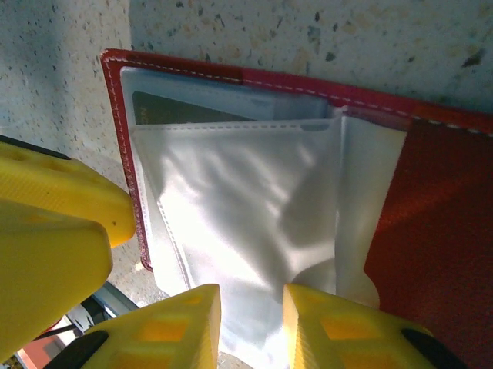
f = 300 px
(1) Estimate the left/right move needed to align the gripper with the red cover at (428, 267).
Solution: 39 millimeters right
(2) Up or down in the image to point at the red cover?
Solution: Up
